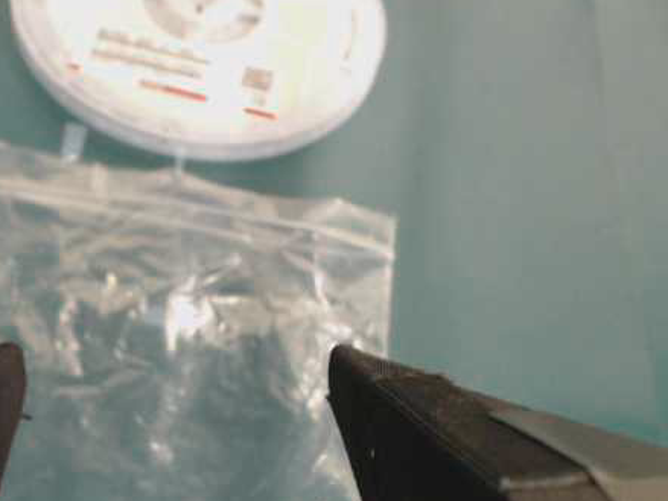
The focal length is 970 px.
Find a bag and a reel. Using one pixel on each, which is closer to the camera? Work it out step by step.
Bag: at (110, 372), depth ≈ 35.5 cm
Reel: at (198, 43), depth ≈ 43.6 cm
Comparison: 35.5 < 43.6
Closer: bag
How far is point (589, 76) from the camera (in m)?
0.477
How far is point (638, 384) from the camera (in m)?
0.387
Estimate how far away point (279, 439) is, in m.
0.351
